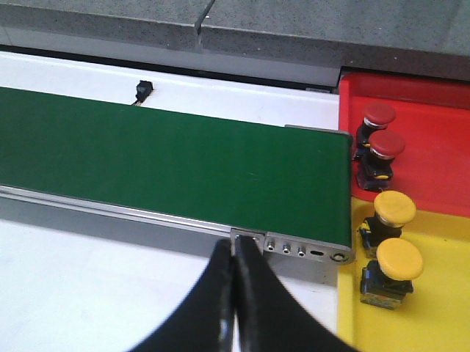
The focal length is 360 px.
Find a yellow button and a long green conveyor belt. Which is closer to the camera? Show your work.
Yellow button: at (400, 259), depth ≈ 30.1 cm
Long green conveyor belt: at (266, 179), depth ≈ 37.5 cm
Comparison: 30.1 < 37.5
Closer to the camera: yellow button
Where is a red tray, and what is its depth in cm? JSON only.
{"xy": [431, 171], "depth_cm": 46.5}
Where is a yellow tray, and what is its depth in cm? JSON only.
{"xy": [431, 322], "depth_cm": 34.0}
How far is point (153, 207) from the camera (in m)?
0.351
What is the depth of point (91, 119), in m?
0.440
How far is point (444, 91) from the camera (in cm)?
53.7
